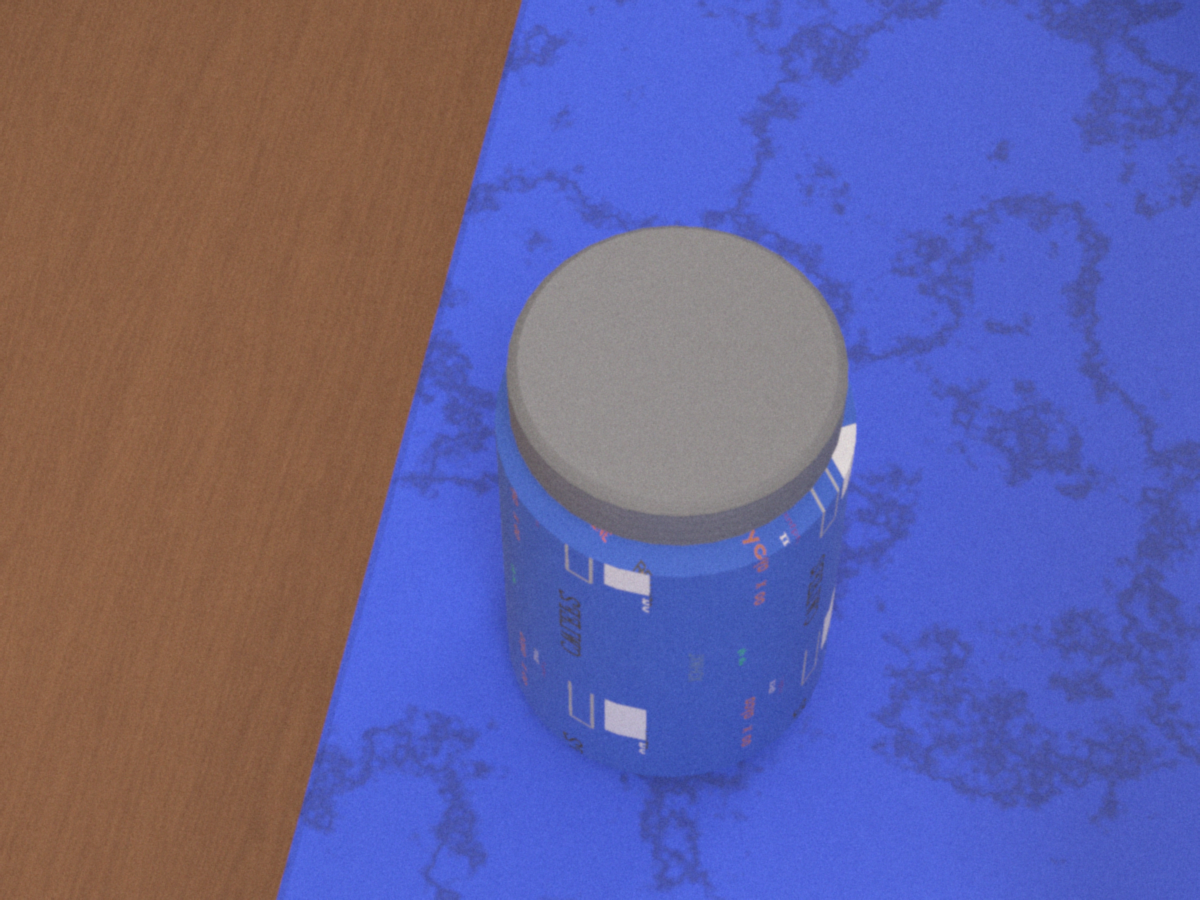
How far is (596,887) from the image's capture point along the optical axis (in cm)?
62.0

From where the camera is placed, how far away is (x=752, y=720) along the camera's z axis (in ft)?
2.01

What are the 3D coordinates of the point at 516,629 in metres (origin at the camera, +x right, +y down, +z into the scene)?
(-0.017, 0.037, 0.613)

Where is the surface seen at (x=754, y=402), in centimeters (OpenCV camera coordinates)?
(2.8, -0.9, 54.4)

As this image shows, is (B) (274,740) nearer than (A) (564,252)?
No

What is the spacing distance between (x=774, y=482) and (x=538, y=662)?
9.2 cm

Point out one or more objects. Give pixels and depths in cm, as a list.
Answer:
- jar [672, 497]: 53.5 cm

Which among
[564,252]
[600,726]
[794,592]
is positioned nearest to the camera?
[794,592]

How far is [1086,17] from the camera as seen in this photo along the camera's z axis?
73.4 centimetres

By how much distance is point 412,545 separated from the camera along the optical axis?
25.99 inches

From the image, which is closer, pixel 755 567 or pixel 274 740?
pixel 755 567

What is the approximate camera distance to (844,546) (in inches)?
25.98

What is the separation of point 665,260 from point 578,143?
16.0cm

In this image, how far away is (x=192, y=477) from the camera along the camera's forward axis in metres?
1.76

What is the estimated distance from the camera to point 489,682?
0.64 m

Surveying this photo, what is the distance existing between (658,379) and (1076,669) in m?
0.15

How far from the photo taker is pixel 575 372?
0.55 meters

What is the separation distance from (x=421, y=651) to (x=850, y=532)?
0.10 m
